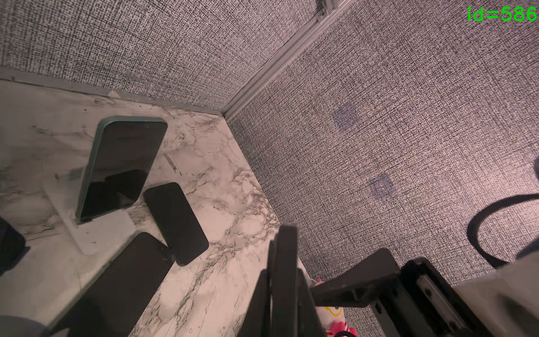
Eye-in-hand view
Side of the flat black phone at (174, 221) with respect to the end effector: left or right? left
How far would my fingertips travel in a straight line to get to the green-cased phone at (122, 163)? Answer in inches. 9.0 in
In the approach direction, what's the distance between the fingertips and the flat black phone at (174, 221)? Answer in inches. 8.6 in
